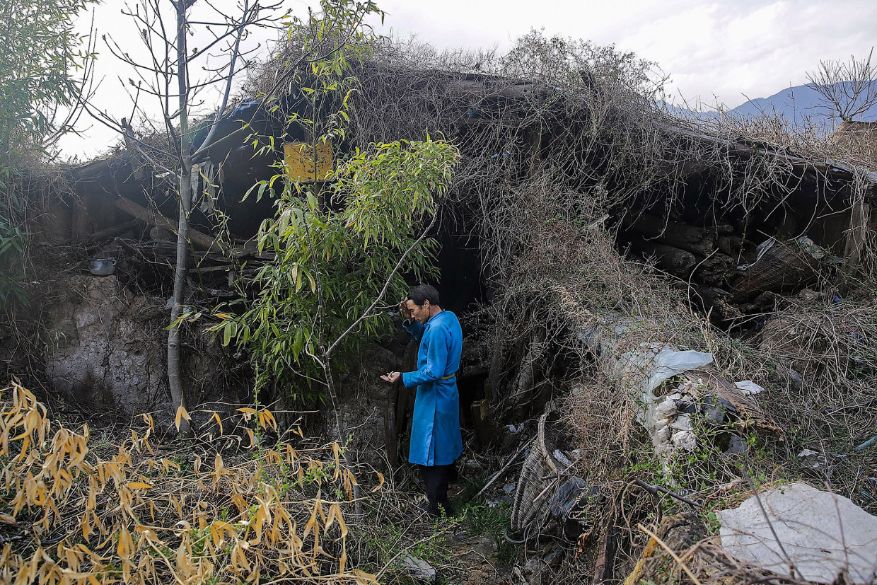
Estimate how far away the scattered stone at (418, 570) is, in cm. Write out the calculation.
Opposite edges: (397, 560), (435, 577)
True span ≈ 23.6 cm
Apparent span = √((435 - 397)² + (577 - 560)²) = 42 px
Focal length ≈ 490 px
Distance = focal length · true span / apparent span = 490 · 23.6 / 42 = 275.3 cm
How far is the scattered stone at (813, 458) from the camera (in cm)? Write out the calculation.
Opposite edges: (797, 456), (826, 463)
True span ≈ 13.3 cm
Apparent span = √((826 - 797)² + (463 - 456)²) = 30 px
Distance = focal length · true span / apparent span = 490 · 13.3 / 30 = 217.2 cm
